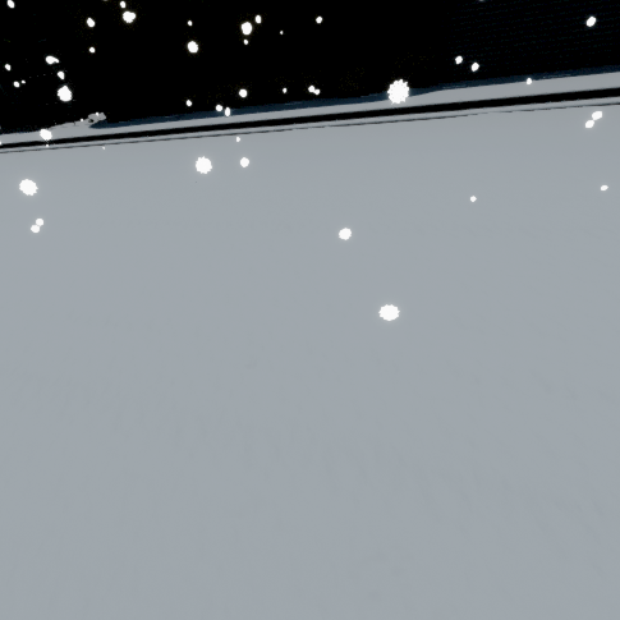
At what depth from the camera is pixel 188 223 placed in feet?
23.2

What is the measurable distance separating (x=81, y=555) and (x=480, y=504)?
8.17 feet

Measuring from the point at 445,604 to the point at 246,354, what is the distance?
252 cm

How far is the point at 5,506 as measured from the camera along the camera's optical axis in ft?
9.21

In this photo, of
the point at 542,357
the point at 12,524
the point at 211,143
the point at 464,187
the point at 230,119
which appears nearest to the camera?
the point at 12,524

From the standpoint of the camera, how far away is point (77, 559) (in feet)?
7.94

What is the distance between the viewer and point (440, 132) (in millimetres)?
9596

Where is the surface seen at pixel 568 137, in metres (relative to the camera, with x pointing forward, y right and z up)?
(8.01, 4.79, 3.19)

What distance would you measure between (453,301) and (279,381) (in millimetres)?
1968

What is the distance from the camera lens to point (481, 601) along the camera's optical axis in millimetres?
2025

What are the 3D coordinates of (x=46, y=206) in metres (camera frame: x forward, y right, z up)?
(9.21, -5.98, 2.33)

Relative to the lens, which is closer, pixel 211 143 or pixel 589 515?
pixel 589 515

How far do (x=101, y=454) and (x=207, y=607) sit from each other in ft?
5.03

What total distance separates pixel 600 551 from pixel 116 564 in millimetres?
2745

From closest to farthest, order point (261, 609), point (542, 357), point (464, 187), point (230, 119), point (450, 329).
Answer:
point (261, 609), point (542, 357), point (450, 329), point (464, 187), point (230, 119)

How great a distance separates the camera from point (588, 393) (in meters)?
3.03

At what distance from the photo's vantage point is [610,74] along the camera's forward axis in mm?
10664

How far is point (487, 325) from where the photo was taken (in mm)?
3821

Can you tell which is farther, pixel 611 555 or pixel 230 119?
pixel 230 119

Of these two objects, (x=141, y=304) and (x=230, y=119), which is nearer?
(x=141, y=304)

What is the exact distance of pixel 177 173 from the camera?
9.98 meters

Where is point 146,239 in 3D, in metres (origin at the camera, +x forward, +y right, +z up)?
(6.70, -2.69, 1.14)

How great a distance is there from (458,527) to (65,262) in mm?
6528
